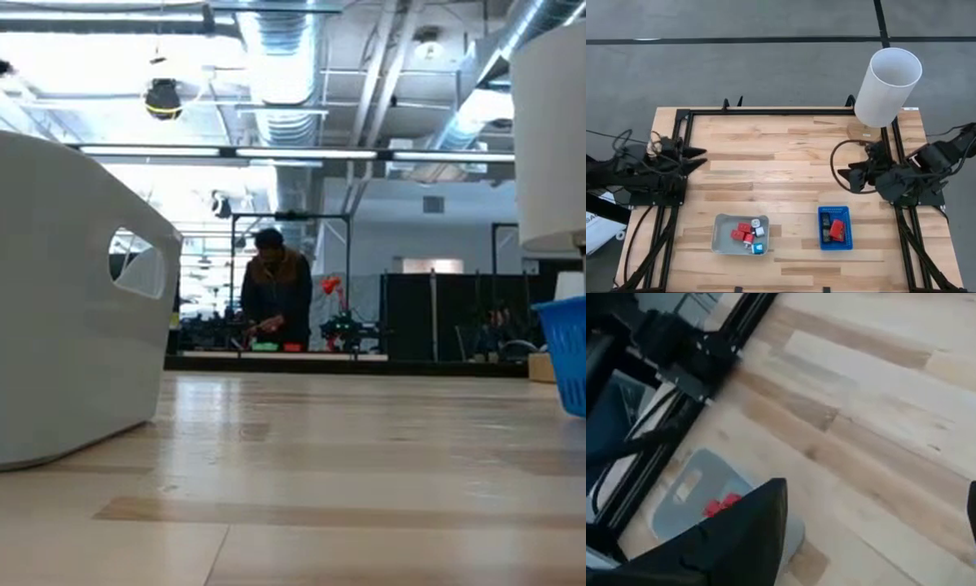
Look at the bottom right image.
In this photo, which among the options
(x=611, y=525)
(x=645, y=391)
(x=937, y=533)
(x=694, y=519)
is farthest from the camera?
(x=645, y=391)

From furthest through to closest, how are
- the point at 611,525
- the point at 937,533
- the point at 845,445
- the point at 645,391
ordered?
the point at 645,391 > the point at 611,525 > the point at 845,445 > the point at 937,533

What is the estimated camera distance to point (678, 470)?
730mm

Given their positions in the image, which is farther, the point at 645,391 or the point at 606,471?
the point at 645,391

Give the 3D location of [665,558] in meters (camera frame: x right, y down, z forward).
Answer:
(-0.018, 0.019, 0.066)

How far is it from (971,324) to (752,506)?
1.560 feet

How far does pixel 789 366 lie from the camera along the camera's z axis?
0.646 metres

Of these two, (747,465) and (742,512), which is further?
(747,465)

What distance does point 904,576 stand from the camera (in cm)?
40.0

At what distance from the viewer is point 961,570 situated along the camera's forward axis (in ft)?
1.193

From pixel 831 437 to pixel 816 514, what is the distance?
0.357 feet

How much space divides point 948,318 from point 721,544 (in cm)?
50.8

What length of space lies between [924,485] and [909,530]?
55 millimetres

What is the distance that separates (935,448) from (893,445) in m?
0.057

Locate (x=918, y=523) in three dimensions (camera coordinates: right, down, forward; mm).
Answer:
(155, 96, 409)

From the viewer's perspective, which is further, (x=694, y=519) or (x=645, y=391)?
(x=645, y=391)

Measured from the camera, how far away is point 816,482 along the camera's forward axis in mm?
522

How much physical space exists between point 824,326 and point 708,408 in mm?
273

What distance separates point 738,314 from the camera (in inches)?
30.84

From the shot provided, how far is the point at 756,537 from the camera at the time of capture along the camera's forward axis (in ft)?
0.265

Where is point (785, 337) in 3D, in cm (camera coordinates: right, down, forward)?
(1.0, -18.3, 68.5)

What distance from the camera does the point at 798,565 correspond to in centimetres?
49.1

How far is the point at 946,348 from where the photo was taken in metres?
0.466
